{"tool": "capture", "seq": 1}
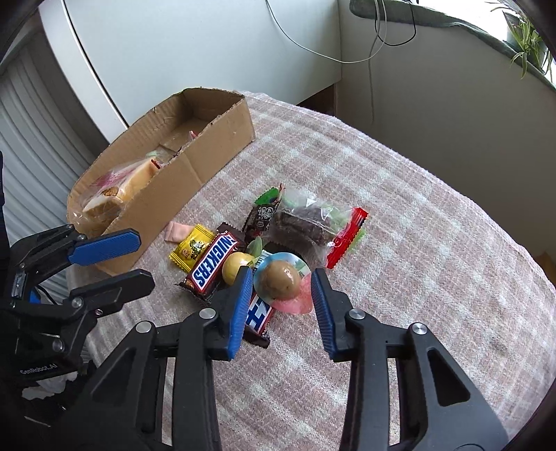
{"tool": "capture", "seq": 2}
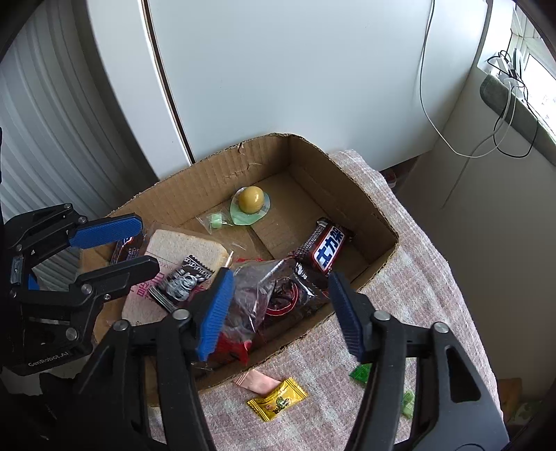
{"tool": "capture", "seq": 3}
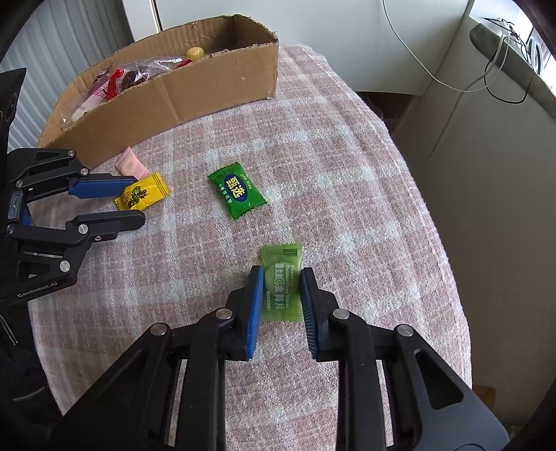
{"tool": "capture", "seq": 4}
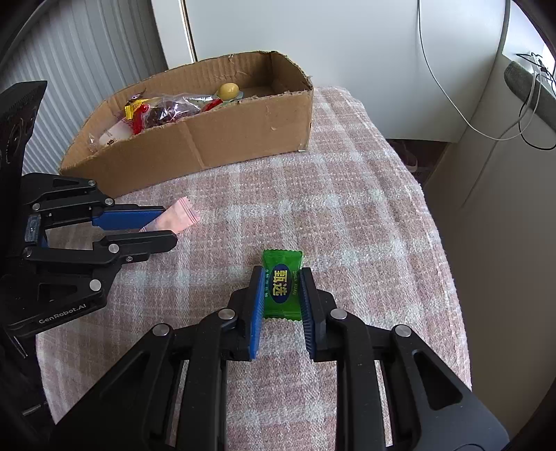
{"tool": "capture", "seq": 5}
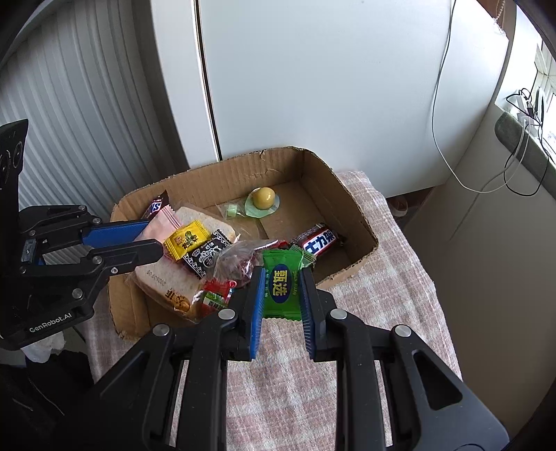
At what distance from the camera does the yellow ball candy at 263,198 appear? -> 26.0 cm.
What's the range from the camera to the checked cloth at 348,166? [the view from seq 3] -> 15.7 cm.
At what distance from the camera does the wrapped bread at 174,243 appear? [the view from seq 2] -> 17.3 cm.
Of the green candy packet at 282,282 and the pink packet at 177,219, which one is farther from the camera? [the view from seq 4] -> The pink packet.
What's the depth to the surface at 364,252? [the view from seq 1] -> 17.0 cm.
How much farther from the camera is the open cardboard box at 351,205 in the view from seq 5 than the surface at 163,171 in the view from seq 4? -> 5.0 cm.
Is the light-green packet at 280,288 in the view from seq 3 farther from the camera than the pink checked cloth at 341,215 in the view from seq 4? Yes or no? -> No.
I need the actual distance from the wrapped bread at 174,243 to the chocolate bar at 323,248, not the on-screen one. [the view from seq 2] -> 12.9 cm.
